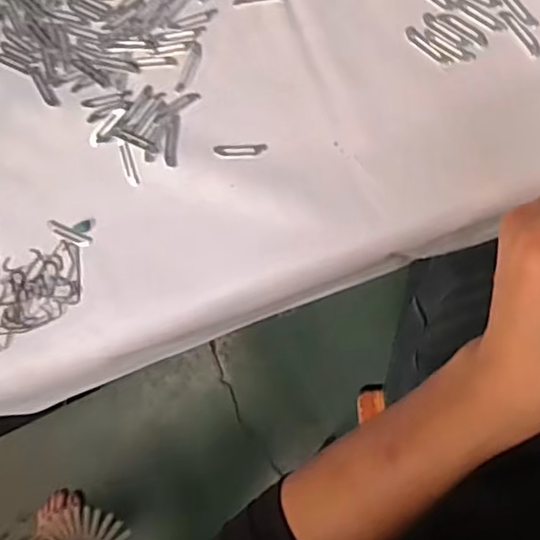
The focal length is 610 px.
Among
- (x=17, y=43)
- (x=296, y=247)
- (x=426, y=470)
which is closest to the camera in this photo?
(x=426, y=470)

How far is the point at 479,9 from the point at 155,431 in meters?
1.243

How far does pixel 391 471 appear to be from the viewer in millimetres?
269

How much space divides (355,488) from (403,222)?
15.2 cm

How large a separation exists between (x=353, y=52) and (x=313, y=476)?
0.241 metres

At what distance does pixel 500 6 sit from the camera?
321 millimetres

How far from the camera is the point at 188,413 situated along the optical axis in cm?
140.2

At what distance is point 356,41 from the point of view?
1.183ft

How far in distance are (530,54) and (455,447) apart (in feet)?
0.724

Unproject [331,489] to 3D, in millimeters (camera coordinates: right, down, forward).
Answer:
(33, 102, 296)

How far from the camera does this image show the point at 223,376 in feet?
4.504

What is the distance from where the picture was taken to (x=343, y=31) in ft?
1.190

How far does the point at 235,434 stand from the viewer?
1.390m

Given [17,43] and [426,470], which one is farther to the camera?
[17,43]

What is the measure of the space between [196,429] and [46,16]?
1.090 metres

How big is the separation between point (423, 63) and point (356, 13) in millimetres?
52

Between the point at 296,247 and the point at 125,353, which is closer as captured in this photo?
the point at 296,247

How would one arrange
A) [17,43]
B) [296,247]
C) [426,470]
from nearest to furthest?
1. [426,470]
2. [296,247]
3. [17,43]

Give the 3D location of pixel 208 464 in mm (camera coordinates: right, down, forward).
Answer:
(-107, 409, 1407)

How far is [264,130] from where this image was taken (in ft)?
1.301

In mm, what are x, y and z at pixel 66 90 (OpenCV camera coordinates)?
(-129, -122, 444)

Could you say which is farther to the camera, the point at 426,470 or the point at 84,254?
the point at 84,254

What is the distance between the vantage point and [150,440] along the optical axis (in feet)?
4.642
